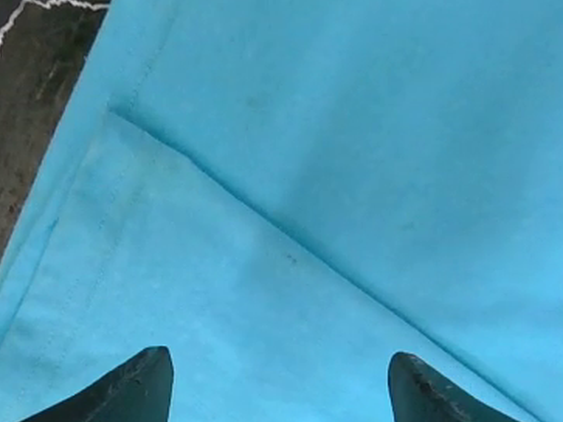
How far ahead along the tool axis is the cyan cloth at (473,140) from the TCP?
[A] 0.116 m
[B] 0.069 m
[C] 0.195 m
Answer:
[B] 0.069 m
Camera view: the cyan cloth at (473,140) left or right of the gripper?
[A] right
[B] left
Answer:
[A] right
